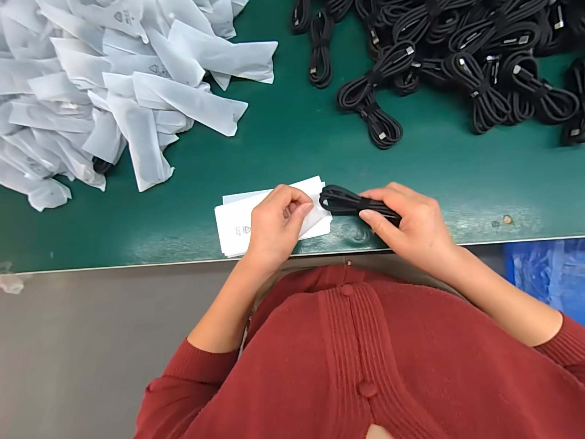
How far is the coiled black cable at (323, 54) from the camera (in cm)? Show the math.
Edges: (322, 10), (319, 88)
Actual size ≈ 12.0 cm
Apparent size = √((322 − 319)² + (88 − 10)²) = 78 px
Focal length ≈ 260 px
Depth = focal length × actual size ÷ apparent size = 260 × 12.0 ÷ 78 = 40.0 cm
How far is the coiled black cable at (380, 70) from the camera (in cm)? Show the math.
Edges: (338, 106), (414, 45)
Actual size ≈ 13.4 cm
Apparent size = √((414 − 338)² + (106 − 45)²) = 97 px
Depth = focal length × actual size ÷ apparent size = 260 × 13.4 ÷ 97 = 35.9 cm
